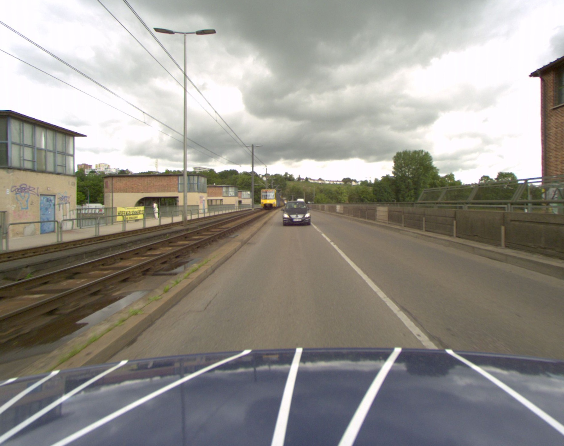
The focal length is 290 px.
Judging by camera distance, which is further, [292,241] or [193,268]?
[292,241]

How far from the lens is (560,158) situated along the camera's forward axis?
47.7 feet

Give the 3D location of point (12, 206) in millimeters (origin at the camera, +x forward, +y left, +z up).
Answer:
(13553, 11711, 784)

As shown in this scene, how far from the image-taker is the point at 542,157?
15.6 meters

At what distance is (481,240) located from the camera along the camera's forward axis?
7804mm

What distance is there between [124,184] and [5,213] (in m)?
29.2

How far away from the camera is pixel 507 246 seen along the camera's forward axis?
683cm

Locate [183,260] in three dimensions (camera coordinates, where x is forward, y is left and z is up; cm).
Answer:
(789, 252, -94)

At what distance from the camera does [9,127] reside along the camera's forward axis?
1325 cm

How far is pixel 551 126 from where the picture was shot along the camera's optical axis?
1497 centimetres

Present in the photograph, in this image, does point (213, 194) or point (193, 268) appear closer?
point (193, 268)

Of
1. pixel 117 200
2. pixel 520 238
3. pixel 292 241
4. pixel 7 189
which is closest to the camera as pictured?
pixel 520 238

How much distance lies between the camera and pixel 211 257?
856 centimetres

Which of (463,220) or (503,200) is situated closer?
(463,220)

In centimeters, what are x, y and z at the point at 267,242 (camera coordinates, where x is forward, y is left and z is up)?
(1221, 56, -77)

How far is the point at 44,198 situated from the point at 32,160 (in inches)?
74.8

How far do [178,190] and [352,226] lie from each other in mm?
29684

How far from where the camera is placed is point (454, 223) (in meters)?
9.05

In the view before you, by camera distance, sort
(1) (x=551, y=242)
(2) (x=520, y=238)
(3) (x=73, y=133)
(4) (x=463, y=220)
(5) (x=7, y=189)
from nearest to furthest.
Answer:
(1) (x=551, y=242) < (2) (x=520, y=238) < (4) (x=463, y=220) < (5) (x=7, y=189) < (3) (x=73, y=133)

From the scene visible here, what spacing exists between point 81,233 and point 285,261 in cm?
1324

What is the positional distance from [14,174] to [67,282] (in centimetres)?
1095

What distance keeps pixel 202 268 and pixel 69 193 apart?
14126 millimetres

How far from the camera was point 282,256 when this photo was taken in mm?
8989
